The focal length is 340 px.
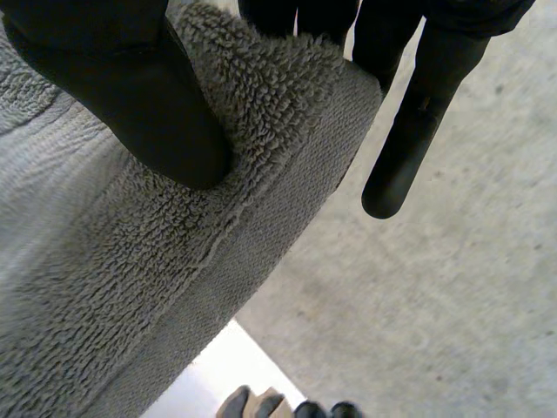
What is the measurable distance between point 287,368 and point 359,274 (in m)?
0.23

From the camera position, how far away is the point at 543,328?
1.694 feet

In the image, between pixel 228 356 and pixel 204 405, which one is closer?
pixel 204 405

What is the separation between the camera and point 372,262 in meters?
0.59

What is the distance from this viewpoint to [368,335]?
604 mm

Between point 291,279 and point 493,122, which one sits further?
point 291,279

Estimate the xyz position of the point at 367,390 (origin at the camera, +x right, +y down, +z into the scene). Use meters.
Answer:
(0.167, 0.333, 0.615)

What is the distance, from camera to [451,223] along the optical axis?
543 mm

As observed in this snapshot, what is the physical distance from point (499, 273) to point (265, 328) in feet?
1.34

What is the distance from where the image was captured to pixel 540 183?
491 mm

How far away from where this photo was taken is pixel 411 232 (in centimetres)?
56.4

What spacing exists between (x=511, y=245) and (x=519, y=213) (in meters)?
0.05

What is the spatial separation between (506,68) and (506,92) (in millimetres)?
34

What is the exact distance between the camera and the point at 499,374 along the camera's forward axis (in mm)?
545

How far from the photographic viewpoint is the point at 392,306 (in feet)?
1.93

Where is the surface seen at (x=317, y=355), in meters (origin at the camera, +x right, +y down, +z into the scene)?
(0.078, 0.278, 0.634)

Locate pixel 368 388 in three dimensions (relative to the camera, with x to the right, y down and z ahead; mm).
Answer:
(168, 329, 614)

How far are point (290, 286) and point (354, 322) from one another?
130 millimetres

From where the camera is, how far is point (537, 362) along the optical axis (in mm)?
526

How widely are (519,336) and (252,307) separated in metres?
0.44
